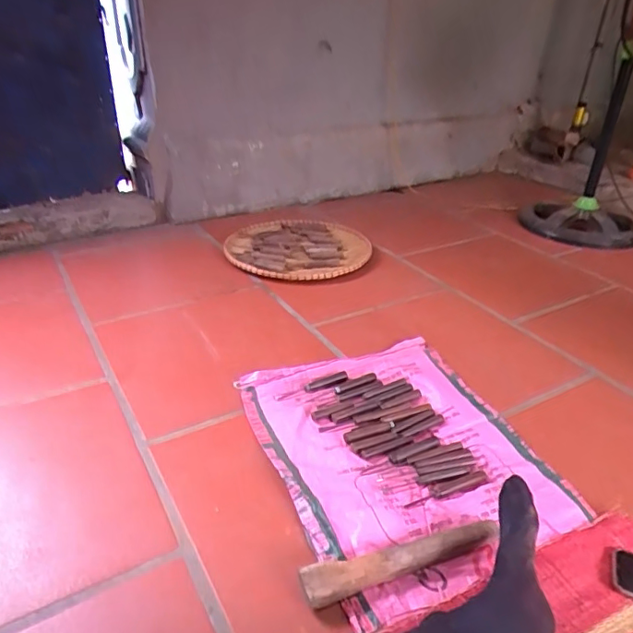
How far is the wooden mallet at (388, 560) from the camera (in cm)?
80.6
